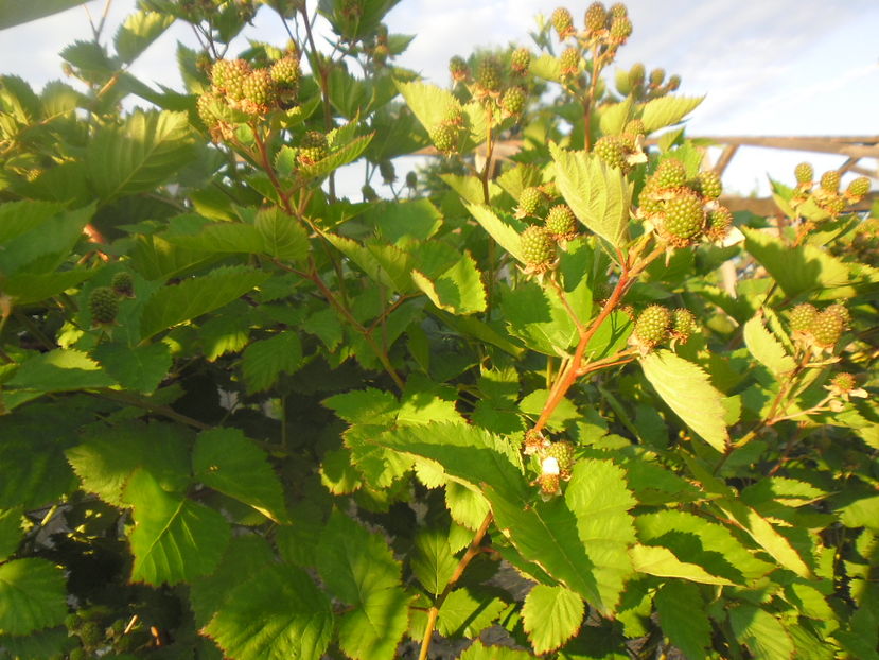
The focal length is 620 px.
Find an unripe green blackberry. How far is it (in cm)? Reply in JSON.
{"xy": [683, 219], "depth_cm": 22.3}
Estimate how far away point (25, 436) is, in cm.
29.3
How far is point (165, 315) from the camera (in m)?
0.284
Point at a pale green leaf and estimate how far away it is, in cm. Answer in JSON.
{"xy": [172, 534], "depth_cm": 26.3}
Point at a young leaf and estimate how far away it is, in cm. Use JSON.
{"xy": [594, 193], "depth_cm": 22.7}
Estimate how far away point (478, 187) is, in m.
0.346
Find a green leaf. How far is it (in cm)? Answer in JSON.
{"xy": [196, 297], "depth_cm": 28.1}
